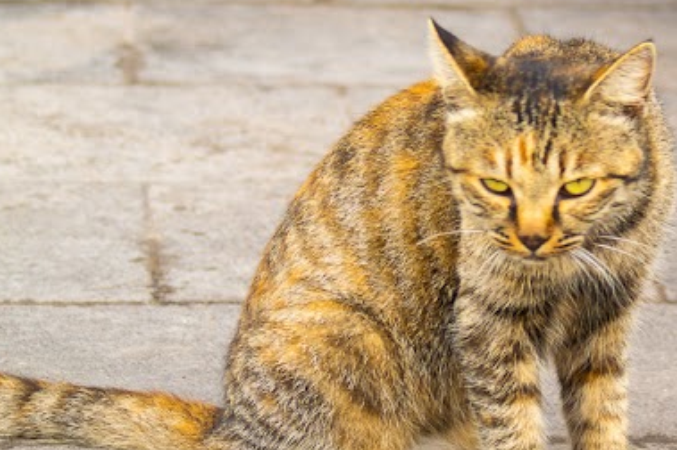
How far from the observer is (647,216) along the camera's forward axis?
401 cm

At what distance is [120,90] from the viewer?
654 centimetres

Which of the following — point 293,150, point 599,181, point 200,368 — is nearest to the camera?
point 599,181

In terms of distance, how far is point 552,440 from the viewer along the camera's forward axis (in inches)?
181

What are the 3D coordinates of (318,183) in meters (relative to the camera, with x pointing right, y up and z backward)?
(-0.04, 0.09, -4.38)

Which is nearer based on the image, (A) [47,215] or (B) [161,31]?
(A) [47,215]

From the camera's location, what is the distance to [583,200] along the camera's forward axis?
384 cm

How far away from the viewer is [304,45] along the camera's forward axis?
273 inches

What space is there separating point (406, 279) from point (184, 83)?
8.57ft

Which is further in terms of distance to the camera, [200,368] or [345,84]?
[345,84]

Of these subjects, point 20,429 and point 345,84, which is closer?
point 20,429

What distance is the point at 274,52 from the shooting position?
22.6 feet

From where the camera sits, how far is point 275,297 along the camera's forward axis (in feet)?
13.9

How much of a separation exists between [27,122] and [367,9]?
57.5 inches

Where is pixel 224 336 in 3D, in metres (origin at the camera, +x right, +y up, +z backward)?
(-0.27, -0.26, -5.01)

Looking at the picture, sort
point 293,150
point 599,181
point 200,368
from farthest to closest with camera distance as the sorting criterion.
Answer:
point 293,150 > point 200,368 > point 599,181

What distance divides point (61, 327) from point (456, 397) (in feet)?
3.98

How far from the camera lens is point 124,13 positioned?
719 centimetres

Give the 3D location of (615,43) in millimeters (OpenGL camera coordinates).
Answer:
(894, 586, -6891)

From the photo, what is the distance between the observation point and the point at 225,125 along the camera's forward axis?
6.30 m

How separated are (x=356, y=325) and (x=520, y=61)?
60 cm

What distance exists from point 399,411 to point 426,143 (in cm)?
53

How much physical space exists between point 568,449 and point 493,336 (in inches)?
27.1
